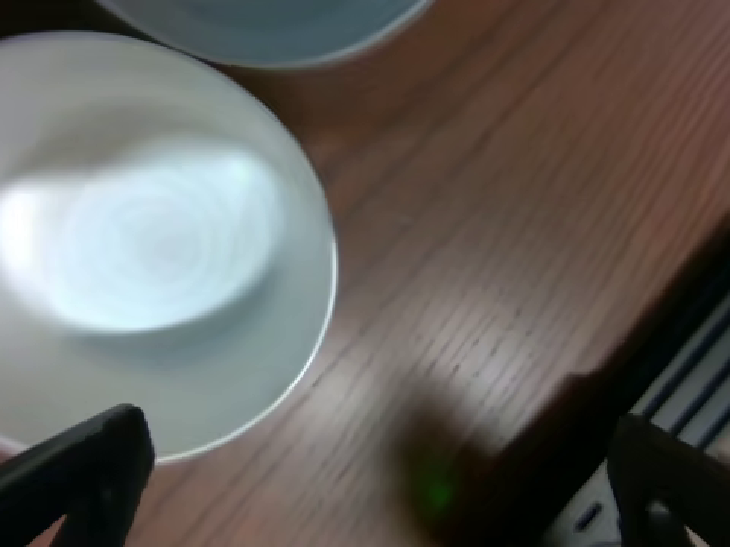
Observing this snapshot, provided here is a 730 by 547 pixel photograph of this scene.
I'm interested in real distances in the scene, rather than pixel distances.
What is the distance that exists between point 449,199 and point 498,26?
2.58 inches

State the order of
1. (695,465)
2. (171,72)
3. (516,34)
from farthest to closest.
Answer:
(516,34)
(171,72)
(695,465)

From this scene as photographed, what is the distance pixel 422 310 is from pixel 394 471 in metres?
0.08

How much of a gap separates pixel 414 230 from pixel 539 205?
54mm

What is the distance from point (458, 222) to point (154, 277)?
0.12 meters

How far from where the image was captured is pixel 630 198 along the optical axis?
209 millimetres

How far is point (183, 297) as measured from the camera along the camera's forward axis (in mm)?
182

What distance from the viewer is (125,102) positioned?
0.16m

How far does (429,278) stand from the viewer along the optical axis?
200 millimetres

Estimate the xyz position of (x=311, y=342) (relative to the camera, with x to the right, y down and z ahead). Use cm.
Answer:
(-1.7, 2.2, 15.7)

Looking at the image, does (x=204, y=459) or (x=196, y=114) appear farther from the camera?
(x=204, y=459)

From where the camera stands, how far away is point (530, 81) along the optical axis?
187 mm

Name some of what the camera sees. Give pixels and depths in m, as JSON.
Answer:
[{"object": "round white bowl", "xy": [119, 242], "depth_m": 0.173}]

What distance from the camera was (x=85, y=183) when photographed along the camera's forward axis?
0.546 feet

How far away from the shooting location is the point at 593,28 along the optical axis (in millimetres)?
187

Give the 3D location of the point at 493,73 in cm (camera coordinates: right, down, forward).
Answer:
(4.8, -7.5, 18.4)

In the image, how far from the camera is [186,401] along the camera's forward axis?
0.566 feet

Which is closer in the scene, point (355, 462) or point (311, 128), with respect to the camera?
point (311, 128)
